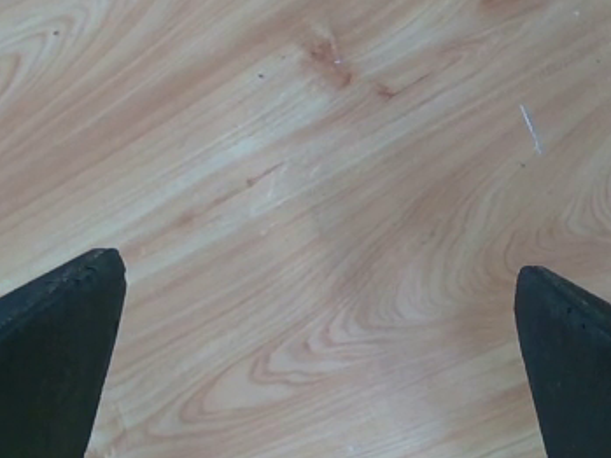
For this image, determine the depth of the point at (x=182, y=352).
338 mm or so.
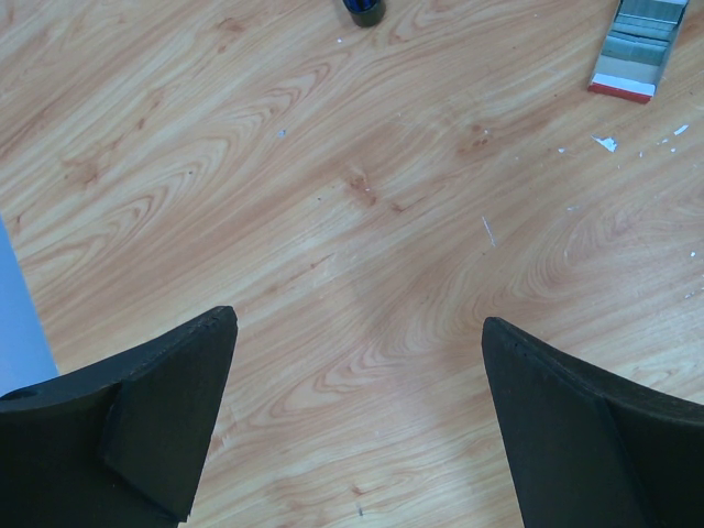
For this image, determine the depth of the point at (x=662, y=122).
270 mm or so.
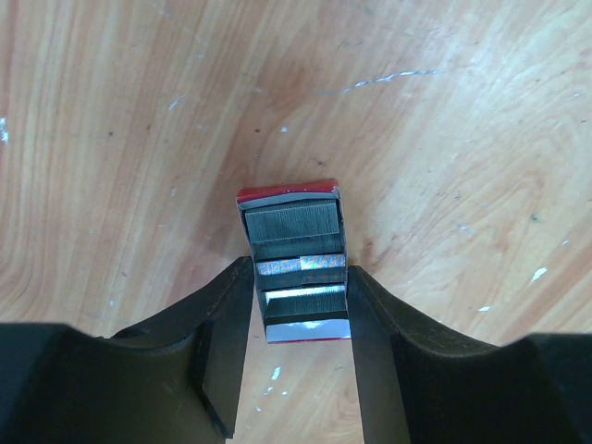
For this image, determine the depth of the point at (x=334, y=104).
127 mm or so.
